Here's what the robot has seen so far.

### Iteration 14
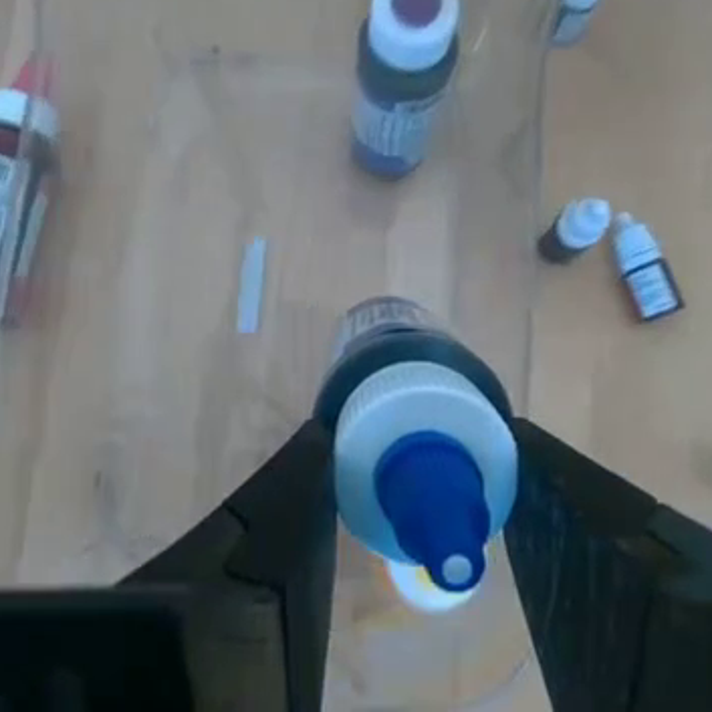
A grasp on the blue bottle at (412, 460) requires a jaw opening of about 1.5 inches.

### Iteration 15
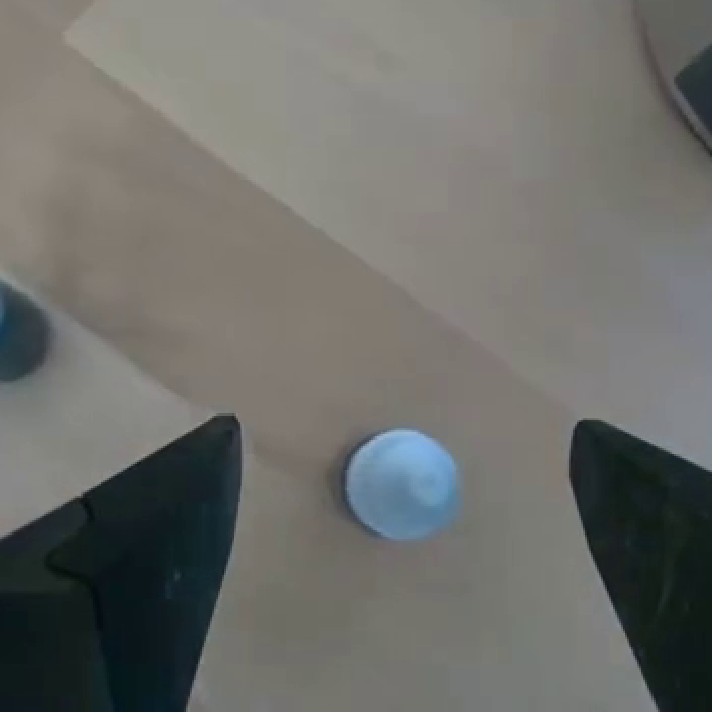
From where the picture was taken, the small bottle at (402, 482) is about 5.3 inches away.
